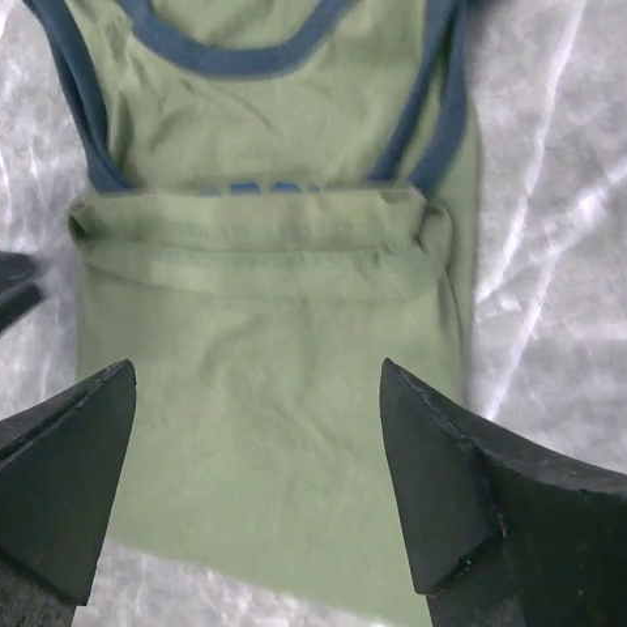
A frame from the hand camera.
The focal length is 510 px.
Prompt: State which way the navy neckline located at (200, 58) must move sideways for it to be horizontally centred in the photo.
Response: right

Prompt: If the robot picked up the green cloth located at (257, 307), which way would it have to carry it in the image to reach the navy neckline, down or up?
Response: up

